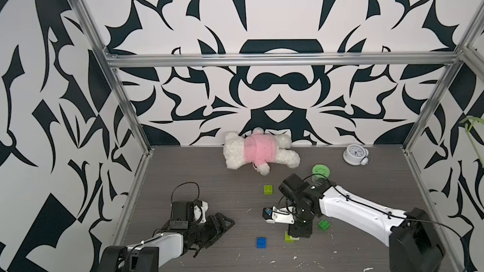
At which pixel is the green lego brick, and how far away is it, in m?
(323, 225), 0.968 m
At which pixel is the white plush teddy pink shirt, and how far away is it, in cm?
(260, 150), 109.6 cm
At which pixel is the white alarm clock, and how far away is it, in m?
(353, 154), 1.159 m
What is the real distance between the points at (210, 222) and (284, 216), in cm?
22.8
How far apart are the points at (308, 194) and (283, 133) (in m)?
0.622
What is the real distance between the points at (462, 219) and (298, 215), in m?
0.612
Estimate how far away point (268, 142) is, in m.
1.101
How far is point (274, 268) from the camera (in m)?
0.892
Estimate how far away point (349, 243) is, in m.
0.943
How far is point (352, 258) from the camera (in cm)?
91.5
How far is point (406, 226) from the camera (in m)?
0.533
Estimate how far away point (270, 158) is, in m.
1.114
